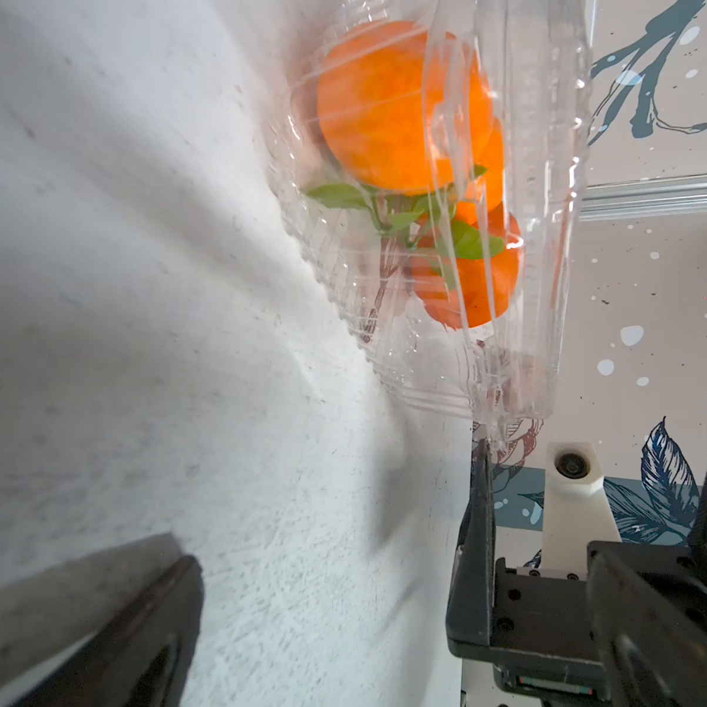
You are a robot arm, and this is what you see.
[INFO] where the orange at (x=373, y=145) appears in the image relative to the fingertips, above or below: above
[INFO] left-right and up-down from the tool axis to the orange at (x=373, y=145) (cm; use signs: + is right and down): [-0.6, -8.4]
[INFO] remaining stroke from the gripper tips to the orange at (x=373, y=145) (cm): 6.7
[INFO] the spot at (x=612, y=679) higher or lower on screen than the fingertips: lower
